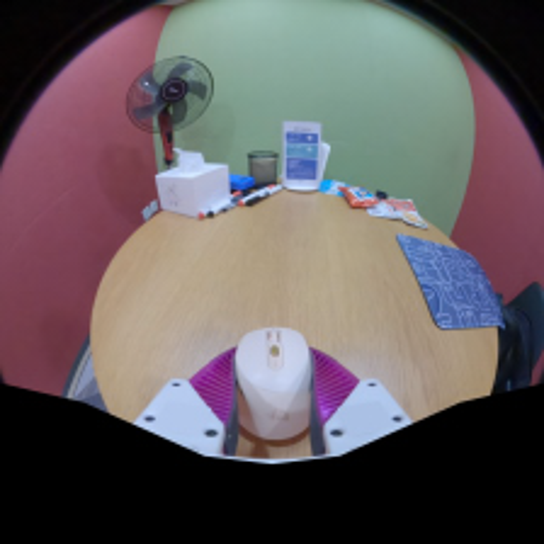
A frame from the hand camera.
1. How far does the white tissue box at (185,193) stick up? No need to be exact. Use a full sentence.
As it sits, the white tissue box at (185,193) is 4 inches tall.
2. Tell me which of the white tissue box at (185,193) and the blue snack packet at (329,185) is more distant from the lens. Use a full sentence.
Comparing the blue snack packet at (329,185) and the white tissue box at (185,193), the more distant object is the blue snack packet.
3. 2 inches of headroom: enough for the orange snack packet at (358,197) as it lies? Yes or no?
Yes
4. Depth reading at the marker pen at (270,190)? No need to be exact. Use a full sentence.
From where the picture was taken, the marker pen at (270,190) is about 21 inches away.
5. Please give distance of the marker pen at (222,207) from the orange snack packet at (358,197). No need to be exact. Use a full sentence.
The direct distance between the marker pen at (222,207) and the orange snack packet at (358,197) works out to 13 inches.
